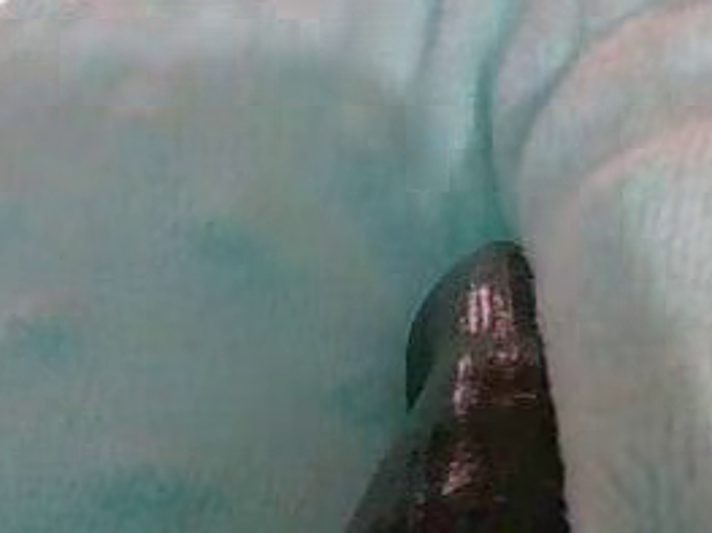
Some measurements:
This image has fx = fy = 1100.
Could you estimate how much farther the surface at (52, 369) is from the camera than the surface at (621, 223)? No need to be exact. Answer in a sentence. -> Compared with the surface at (621, 223), the surface at (52, 369) is farther from the lens by 0.04 m.
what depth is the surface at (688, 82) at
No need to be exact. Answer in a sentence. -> The range from the camera to the surface at (688, 82) is 0.09 m.
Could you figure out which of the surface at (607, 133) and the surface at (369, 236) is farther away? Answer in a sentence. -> In terms of distance to the camera, between the surface at (607, 133) and the surface at (369, 236) the larger belongs to the surface at (369, 236).
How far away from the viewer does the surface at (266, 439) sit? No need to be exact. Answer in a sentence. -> The z-distance from the camera to the surface at (266, 439) is 0.10 m.
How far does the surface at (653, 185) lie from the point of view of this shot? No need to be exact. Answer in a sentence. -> Seen from the camera, the surface at (653, 185) lies at a depth of 0.07 m.
